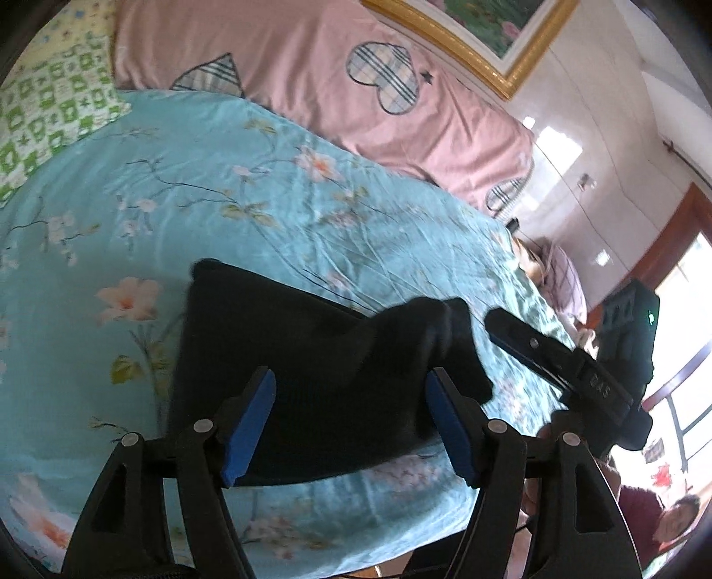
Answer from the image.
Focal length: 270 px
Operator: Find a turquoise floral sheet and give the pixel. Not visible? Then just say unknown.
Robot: (186, 196)
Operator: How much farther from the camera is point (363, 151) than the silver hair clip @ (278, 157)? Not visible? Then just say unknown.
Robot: unknown
